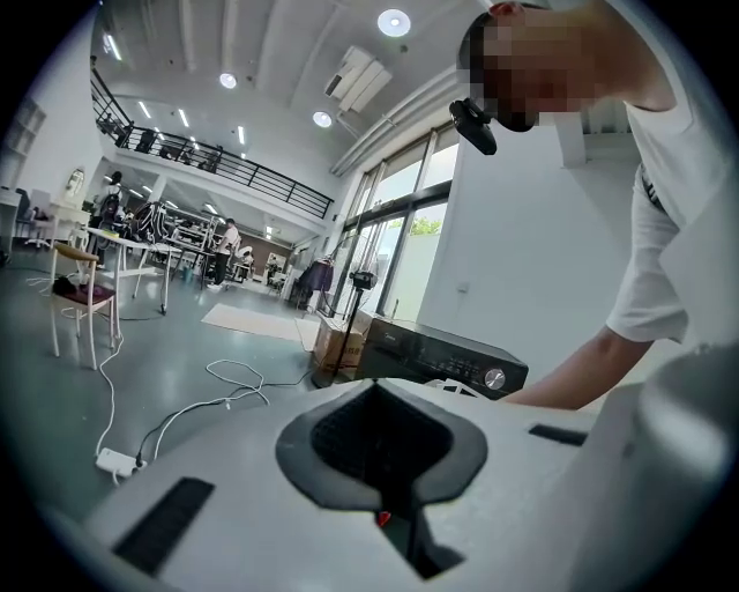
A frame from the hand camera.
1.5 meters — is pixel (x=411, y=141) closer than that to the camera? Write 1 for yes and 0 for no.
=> 0
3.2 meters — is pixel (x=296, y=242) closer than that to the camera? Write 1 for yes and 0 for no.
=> 0
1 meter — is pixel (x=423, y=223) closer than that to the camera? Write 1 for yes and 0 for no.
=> 0
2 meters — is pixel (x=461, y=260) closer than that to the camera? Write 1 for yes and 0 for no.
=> 1
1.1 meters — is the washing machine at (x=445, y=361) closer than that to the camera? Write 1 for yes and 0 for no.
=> 1
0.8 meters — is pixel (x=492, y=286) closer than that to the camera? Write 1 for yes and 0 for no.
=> 0
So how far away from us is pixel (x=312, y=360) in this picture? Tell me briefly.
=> Around 1.89 meters.
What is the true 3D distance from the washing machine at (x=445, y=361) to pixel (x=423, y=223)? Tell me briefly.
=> About 2.34 meters apart.
